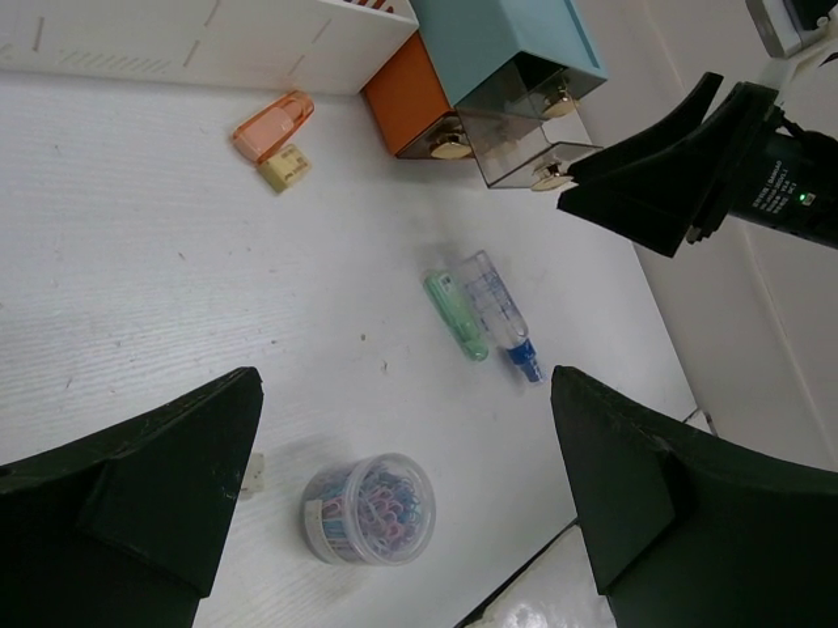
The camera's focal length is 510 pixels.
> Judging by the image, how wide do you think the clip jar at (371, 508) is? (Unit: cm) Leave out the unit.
5.3
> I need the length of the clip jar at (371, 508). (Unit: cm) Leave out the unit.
7.6
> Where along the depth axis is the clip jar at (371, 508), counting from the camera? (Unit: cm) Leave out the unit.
27.1
